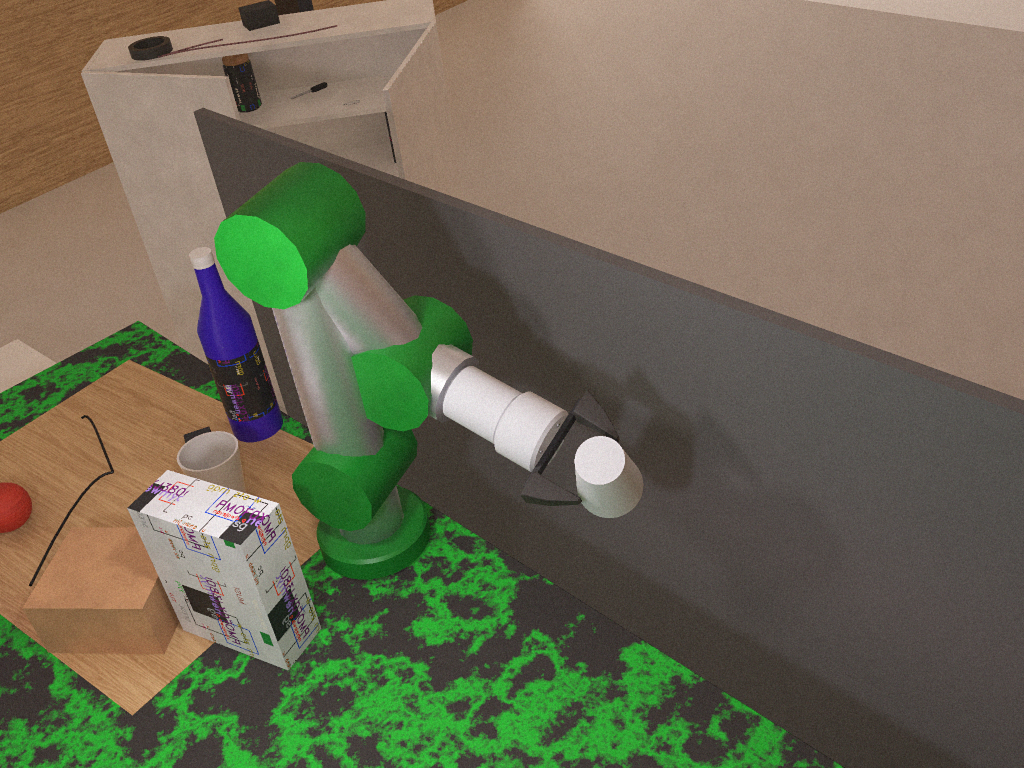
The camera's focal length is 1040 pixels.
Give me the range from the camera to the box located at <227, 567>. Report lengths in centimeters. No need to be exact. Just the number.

111

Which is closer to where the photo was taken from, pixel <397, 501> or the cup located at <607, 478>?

cup located at <607, 478>

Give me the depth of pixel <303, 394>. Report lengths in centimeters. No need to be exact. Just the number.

116

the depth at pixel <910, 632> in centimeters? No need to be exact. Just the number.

119

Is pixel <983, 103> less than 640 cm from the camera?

Yes.

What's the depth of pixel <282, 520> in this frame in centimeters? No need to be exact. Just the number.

112

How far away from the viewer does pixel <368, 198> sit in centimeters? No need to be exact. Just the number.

155

